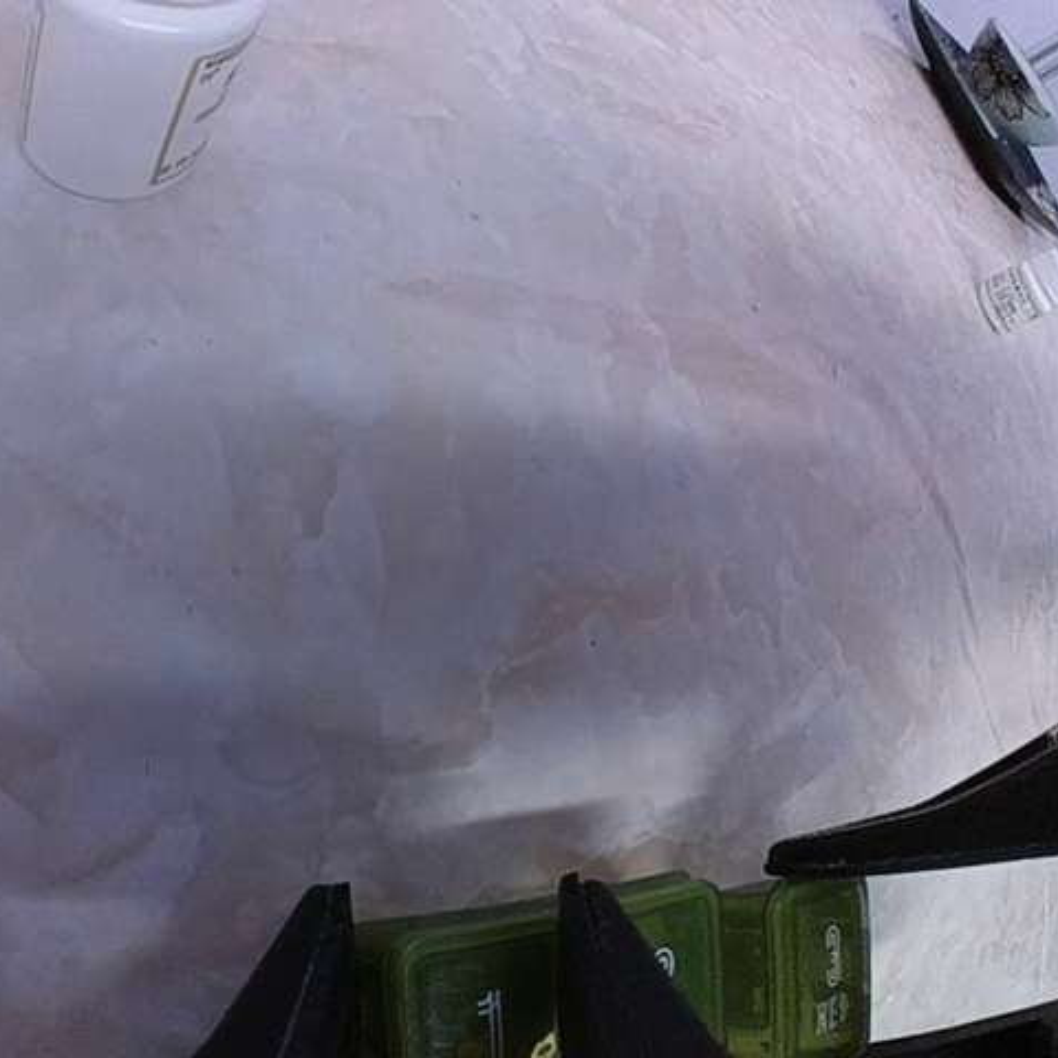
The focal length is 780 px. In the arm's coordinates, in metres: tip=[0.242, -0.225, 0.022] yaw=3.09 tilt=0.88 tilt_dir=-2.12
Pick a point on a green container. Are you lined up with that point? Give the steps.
Green container: pixel (792, 935)
Where the gripper would land, going straight down: (455, 915)
Error right in the image ~ 0.055 m
Error up in the image ~ -0.012 m
Image right, in the arm's axes = (cos(yaw), sin(yaw)) = (cos(3.09), sin(3.09)) = (-0.999, 0.052)
Image up, in the arm's axes = (-sin(yaw), cos(yaw)) = (-0.052, -0.999)
Move = error right * image right + error up * image up = 0.055 * (-0.999, 0.052) + (-0.012) * (-0.052, -0.999) = (-0.054, 0.015) m
Goal = tip + move = (0.242, -0.225) + (-0.054, 0.015) = (0.188, -0.210) m
Distance to move = sqrt((-0.054)**2 + 0.015**2) = 0.056 m
Lined up (within 0.02 m)? 0.056 >= 0.02, so no
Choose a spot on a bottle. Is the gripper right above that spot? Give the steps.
Bottle: pixel (126, 76)
Where the gripper would land, going straight down: (455, 915)
Error right in the image ~ -0.056 m
Error up in the image ~ 0.106 m
Image right, in the arm's axes = (cos(yaw), sin(yaw)) = (cos(3.09), sin(3.09)) = (-0.999, 0.052)
Image up, in the arm's axes = (-sin(yaw), cos(yaw)) = (-0.052, -0.999)
Move = error right * image right + error up * image up = -0.056 * (-0.999, 0.052) + 0.106 * (-0.052, -0.999) = (0.050, -0.109) m
Goal = tip + move = (0.242, -0.225) + (0.050, -0.109) = (0.292, -0.334) m
Distance to move = sqrt(0.050**2 + (-0.109)**2) = 0.120 m
Lined up (within 0.02 m)? 0.120 >= 0.02, so no
